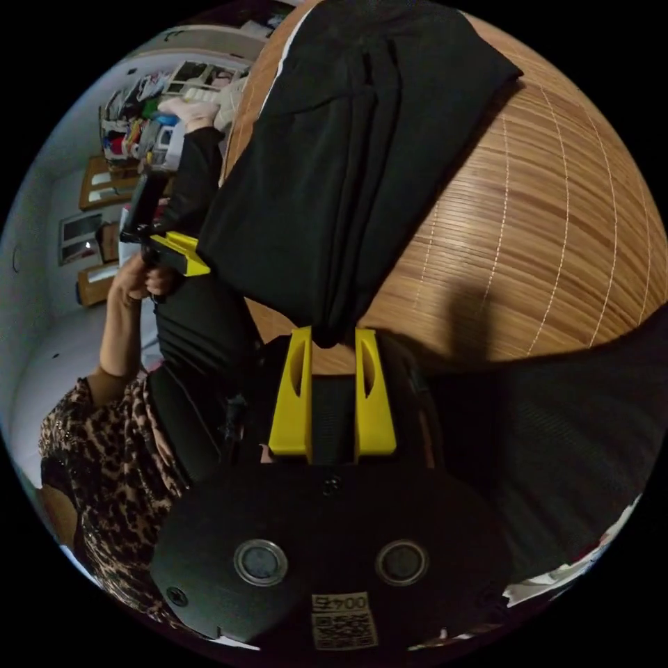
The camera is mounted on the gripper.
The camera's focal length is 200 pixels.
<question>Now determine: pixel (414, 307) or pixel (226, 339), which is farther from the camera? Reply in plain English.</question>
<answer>In terms of distance to the camera, between pixel (414, 307) and pixel (226, 339) the larger belongs to pixel (226, 339).</answer>
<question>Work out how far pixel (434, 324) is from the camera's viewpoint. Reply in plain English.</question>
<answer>Pixel (434, 324) has a depth from the camera of 163 mm.</answer>
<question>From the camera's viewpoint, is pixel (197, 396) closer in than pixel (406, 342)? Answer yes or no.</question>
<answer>no</answer>
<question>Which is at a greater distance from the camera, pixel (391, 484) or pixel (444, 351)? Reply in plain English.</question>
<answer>Of the pair pixel (391, 484) and pixel (444, 351), the one farther out is pixel (444, 351).</answer>
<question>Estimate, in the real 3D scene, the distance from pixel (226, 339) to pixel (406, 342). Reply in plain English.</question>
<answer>A straight line from pixel (226, 339) to pixel (406, 342) would be 291 mm long.</answer>
